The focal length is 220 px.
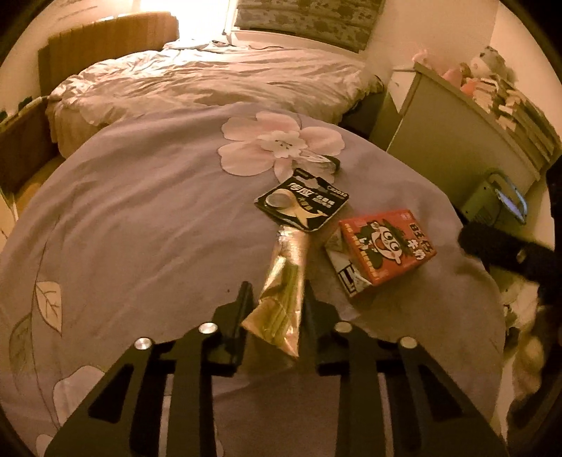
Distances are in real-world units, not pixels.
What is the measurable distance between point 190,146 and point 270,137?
0.10 meters

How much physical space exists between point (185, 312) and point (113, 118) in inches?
23.25

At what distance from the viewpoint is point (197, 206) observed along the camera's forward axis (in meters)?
0.16

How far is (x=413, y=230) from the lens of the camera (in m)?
0.15

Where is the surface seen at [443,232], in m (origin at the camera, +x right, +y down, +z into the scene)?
(0.193, -0.003, 0.195)

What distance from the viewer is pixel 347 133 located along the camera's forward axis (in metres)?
0.29

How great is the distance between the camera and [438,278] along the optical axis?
16.3cm

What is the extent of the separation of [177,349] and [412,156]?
2.374ft

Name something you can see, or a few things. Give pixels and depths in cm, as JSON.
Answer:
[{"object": "gold foil wrapper", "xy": [281, 292], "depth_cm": 10.8}, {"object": "red milk carton", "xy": [383, 246], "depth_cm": 13.0}]

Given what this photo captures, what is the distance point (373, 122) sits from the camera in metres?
1.45

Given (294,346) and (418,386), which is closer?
(418,386)

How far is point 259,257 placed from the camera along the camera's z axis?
143 mm

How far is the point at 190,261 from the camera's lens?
132 mm

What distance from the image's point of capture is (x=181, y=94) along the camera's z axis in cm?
54.4

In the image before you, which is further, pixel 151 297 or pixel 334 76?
pixel 334 76

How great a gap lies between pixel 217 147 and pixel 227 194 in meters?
0.07

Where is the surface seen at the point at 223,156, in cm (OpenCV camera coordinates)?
(-5.3, -7.9, 20.4)

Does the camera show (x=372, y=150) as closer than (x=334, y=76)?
Yes
